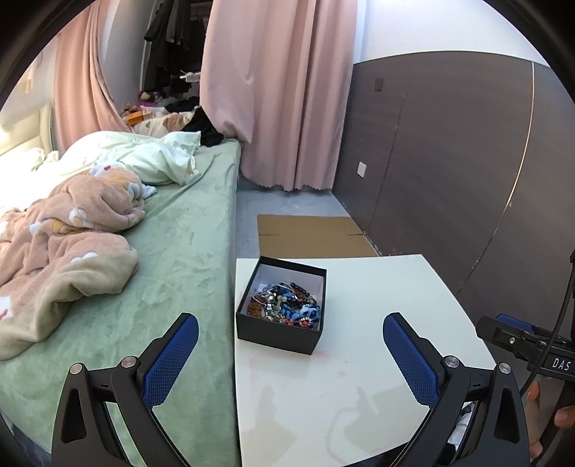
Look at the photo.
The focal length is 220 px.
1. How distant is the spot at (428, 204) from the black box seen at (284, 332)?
897 mm.
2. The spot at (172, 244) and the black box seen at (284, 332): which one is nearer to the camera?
The black box seen at (284, 332).
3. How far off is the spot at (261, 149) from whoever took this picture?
1514 mm.
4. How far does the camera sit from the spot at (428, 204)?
825 mm.
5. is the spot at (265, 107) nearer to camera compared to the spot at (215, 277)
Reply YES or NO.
NO.
